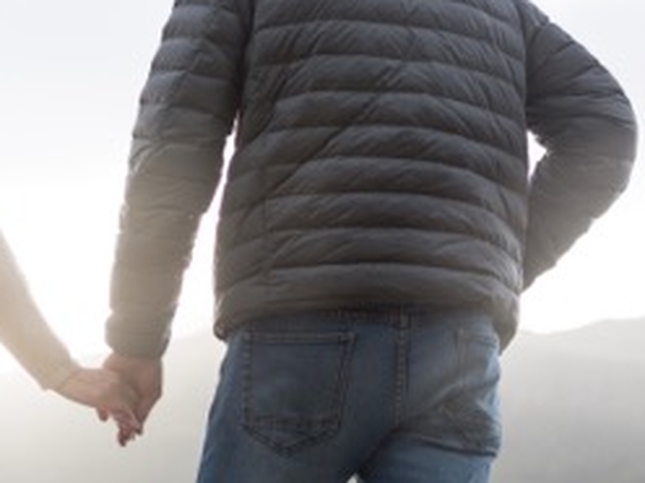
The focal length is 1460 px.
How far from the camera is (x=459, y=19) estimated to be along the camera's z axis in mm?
2893

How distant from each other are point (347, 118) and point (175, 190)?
0.35m

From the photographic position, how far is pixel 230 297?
2725 mm

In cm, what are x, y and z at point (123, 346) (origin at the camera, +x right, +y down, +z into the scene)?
(-40, 21, 290)

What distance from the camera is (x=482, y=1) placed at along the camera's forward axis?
297cm

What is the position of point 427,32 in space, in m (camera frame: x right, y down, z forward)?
(0.20, -0.40, 2.83)

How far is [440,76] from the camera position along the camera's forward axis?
281 centimetres

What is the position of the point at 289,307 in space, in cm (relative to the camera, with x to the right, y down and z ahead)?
(-6, 12, 264)

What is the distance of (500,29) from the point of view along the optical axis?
2991 millimetres

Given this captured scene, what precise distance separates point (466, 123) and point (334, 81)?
276 millimetres

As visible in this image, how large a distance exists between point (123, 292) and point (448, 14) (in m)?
0.84

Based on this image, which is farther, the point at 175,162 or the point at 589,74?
the point at 589,74

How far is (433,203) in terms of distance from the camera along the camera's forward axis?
2717mm

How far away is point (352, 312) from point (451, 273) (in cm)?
20

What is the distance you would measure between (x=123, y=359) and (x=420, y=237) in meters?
0.67

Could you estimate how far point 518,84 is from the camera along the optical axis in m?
3.03

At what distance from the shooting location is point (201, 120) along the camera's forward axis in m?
2.75

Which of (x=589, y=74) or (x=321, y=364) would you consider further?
(x=589, y=74)

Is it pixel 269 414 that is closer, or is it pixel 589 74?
pixel 269 414

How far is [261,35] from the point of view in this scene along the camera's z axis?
9.08 ft

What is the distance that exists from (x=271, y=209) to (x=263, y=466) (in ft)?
1.53
